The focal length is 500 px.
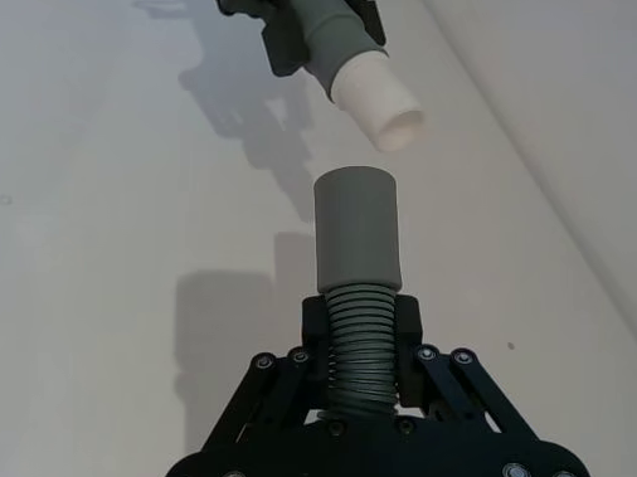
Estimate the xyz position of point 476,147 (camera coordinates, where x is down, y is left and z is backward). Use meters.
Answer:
(-0.085, -0.148, -0.458)

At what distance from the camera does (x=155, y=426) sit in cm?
24.1

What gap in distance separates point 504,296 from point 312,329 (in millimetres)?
255

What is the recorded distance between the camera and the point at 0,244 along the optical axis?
0.869ft

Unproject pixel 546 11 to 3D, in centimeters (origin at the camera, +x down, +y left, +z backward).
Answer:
(-21.9, -22.1, -47.1)

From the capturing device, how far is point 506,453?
0.106m

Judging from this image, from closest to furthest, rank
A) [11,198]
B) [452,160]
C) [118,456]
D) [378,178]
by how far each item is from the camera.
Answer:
[378,178], [118,456], [11,198], [452,160]

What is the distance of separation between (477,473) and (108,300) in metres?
0.222

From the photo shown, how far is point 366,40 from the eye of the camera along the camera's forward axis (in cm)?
17.1

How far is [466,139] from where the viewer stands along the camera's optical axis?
460mm

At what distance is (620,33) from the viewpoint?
415mm

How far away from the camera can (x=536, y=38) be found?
48.6 cm

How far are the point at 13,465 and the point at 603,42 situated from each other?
517 mm

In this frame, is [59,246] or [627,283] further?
[627,283]

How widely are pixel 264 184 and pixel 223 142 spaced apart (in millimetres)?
44

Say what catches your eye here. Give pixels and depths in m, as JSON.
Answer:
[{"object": "ribs", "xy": [360, 329], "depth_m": 0.158}]

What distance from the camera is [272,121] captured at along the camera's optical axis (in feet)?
1.267

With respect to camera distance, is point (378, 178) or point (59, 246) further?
point (59, 246)
